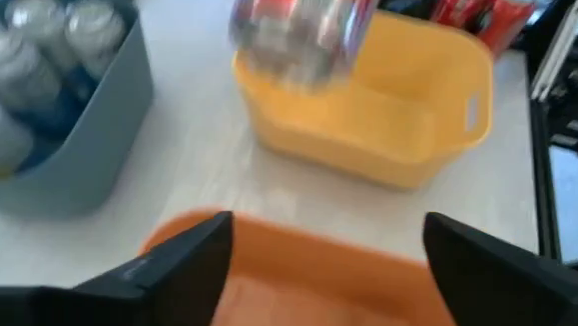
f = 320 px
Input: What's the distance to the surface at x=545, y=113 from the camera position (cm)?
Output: 52.1 centimeters
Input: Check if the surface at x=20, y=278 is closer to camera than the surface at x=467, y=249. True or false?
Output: false
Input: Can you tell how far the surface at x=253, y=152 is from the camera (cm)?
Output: 44.3 centimeters
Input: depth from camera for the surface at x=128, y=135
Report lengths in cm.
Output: 41.5 centimeters
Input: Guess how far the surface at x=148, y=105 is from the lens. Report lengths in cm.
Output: 46.7 centimeters
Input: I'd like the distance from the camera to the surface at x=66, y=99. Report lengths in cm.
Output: 41.5 centimeters
